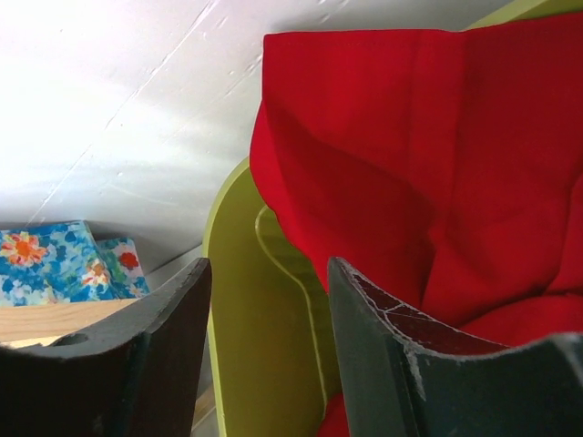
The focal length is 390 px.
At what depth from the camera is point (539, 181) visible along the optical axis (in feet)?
0.702

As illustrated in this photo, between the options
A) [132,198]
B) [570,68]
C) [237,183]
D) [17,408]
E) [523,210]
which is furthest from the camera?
[132,198]

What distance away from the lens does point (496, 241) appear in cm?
21.8

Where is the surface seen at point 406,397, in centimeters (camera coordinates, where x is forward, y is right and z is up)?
(6.1, 1.8, -2.8)

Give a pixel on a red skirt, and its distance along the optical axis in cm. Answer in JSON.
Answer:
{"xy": [471, 173], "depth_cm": 22.9}

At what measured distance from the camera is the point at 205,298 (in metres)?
0.130

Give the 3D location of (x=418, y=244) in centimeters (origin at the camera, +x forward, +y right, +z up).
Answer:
(23.7, 7.5, -1.5)

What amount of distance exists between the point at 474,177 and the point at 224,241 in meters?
0.172

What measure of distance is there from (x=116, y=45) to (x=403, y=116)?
0.535 feet

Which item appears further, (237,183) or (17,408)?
(237,183)

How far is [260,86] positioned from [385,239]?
0.457ft

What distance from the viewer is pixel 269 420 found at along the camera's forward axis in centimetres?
28.0

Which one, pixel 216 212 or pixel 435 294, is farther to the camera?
pixel 216 212

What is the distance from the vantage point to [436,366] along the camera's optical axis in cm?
5.1

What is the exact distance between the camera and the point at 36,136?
269 mm

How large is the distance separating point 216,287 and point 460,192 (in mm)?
174

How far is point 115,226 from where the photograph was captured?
1.428 ft

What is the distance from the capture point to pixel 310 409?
0.313m
